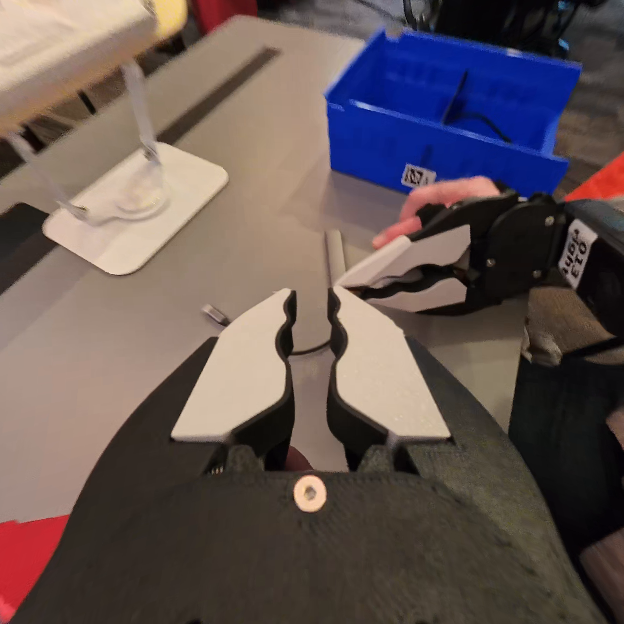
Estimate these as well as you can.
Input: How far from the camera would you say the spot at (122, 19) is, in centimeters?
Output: 23.6 centimeters.
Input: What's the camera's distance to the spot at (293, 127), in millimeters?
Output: 460 millimeters.
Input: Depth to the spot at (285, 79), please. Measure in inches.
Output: 20.8 inches.
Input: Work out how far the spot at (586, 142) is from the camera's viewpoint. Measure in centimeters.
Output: 157.3 centimeters.
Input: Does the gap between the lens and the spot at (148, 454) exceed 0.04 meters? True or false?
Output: True.
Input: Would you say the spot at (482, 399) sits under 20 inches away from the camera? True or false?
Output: True.
